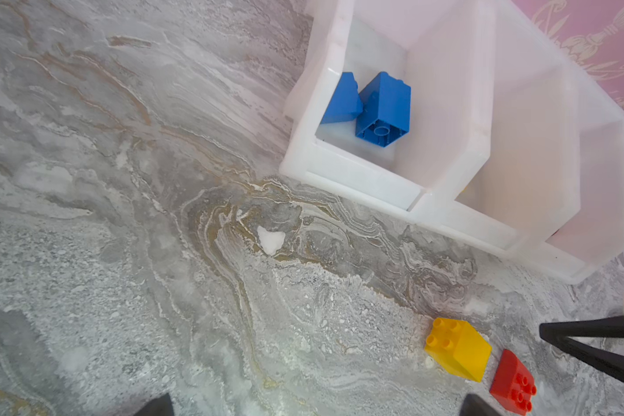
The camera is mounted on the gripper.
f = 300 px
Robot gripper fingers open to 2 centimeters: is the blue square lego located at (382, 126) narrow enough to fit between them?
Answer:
nope
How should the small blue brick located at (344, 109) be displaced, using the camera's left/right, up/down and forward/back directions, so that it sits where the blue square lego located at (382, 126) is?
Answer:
right 3.1 centimeters / down 0.9 centimeters / forward 0.7 centimeters
